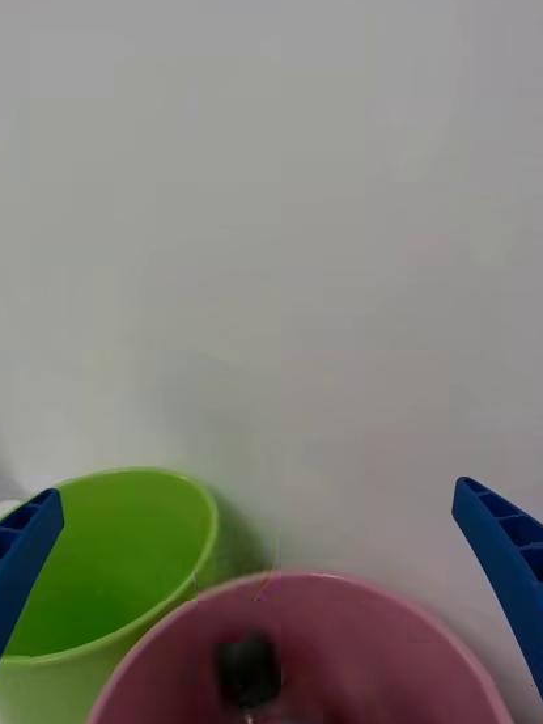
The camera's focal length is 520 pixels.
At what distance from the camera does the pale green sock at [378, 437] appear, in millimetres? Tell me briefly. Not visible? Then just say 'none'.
none
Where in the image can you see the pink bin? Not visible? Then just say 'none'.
[155, 690]
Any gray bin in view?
No.
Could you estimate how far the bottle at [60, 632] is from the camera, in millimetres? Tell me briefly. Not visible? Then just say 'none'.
none
